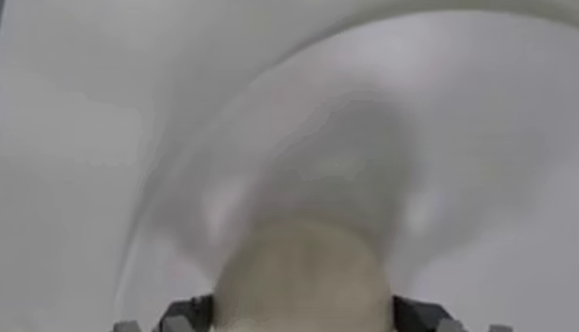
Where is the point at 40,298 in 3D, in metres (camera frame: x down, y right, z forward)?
(0.064, -0.121, 0.255)

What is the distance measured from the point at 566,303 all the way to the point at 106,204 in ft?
0.749

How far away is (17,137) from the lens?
26.1cm

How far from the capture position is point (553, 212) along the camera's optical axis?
0.860 feet

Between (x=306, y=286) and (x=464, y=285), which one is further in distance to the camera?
(x=464, y=285)

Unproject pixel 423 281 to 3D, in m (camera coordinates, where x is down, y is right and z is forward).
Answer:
(0.056, 0.064, 0.259)

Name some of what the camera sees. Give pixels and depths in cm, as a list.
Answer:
- bun (300, 293): 22.7 cm

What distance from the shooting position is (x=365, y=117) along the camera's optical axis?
0.259 m

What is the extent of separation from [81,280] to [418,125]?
17.9 centimetres

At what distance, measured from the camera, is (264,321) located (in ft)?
0.733

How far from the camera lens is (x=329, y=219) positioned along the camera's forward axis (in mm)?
259

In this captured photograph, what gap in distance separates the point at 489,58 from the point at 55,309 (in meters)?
0.238

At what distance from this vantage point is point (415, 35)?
24.9cm

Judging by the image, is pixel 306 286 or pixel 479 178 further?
pixel 479 178

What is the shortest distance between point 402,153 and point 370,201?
0.027 meters

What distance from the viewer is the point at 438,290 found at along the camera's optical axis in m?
0.259

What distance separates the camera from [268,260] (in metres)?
0.231
